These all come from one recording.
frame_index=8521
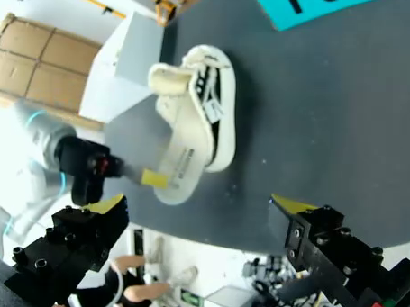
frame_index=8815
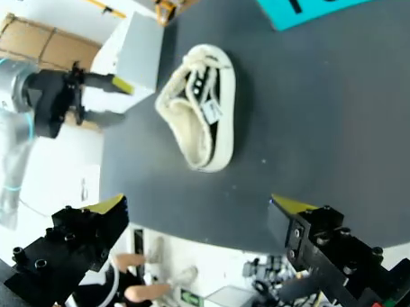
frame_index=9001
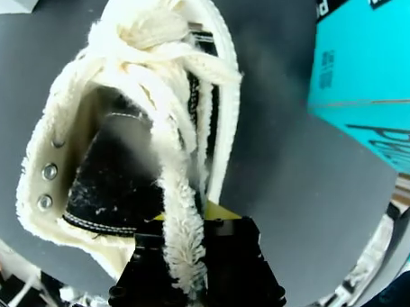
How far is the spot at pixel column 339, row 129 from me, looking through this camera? 21.5 centimeters
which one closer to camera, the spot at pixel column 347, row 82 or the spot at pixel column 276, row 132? the spot at pixel column 347, row 82
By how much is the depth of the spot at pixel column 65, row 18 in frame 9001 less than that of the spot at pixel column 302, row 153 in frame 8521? 11.7 centimeters
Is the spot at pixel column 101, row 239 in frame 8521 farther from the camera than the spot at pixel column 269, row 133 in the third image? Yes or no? no
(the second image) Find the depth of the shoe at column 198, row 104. 28.5 centimeters
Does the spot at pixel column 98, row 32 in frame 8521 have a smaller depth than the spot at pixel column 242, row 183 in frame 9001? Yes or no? no
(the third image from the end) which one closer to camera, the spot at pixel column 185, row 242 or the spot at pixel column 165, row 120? the spot at pixel column 165, row 120
